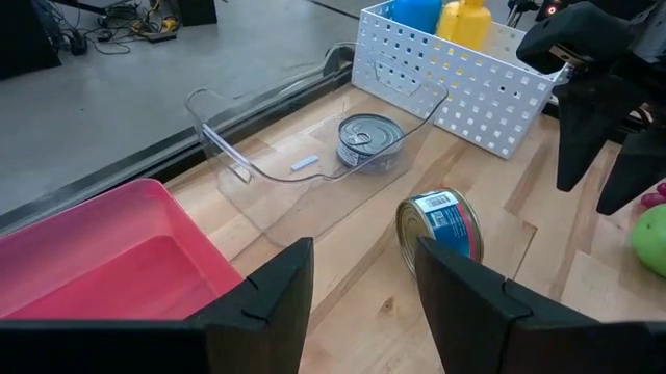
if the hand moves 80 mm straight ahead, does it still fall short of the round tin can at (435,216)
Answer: yes
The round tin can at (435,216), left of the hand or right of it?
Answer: right
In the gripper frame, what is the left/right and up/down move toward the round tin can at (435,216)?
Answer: 72 mm right, 61 mm down
